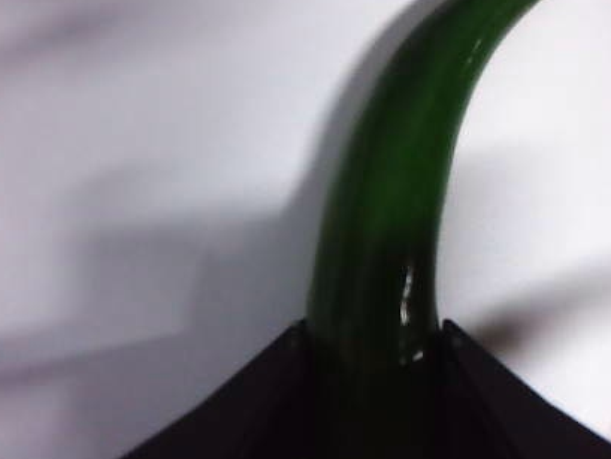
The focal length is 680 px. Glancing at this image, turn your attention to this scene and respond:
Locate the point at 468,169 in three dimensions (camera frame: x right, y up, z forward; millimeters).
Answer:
(39, 14, 160)

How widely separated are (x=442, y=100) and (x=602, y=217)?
2.34 inches

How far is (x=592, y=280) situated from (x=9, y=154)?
0.137m

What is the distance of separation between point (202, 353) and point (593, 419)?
0.314 ft

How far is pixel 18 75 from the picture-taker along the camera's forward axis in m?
0.151

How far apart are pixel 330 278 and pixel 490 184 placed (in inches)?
2.28

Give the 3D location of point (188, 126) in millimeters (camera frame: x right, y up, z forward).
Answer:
(-26, 23, 155)

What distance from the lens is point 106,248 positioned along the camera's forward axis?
6.04 inches

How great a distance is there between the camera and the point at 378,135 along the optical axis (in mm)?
132

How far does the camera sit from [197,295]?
155 millimetres

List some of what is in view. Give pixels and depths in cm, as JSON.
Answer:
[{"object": "glossy dark green cucumber", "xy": [401, 169], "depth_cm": 12.8}]

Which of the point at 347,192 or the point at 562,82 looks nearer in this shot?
the point at 347,192

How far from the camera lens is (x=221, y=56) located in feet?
0.508

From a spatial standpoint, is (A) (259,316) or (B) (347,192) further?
(A) (259,316)

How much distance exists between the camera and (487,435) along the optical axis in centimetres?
9.2

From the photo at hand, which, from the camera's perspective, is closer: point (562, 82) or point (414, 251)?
point (414, 251)

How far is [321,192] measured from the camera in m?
0.157

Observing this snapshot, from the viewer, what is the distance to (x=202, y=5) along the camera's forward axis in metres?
0.154
